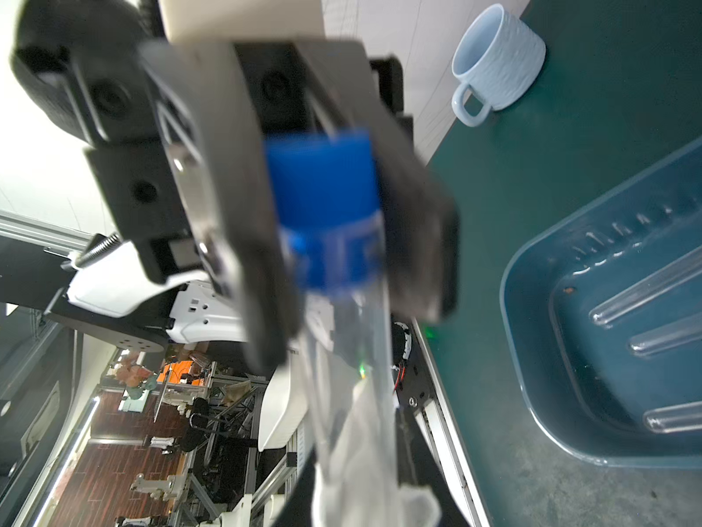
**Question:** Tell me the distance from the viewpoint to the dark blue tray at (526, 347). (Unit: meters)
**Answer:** 0.261 meters

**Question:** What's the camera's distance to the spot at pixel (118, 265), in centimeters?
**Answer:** 27.9 centimeters

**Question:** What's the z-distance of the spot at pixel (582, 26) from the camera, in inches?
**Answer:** 14.0 inches

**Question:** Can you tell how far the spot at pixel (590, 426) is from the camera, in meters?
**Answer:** 0.232 meters

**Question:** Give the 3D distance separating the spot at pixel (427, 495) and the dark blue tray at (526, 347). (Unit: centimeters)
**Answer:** 24.0 centimeters

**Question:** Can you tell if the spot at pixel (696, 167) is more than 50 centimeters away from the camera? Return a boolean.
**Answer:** False

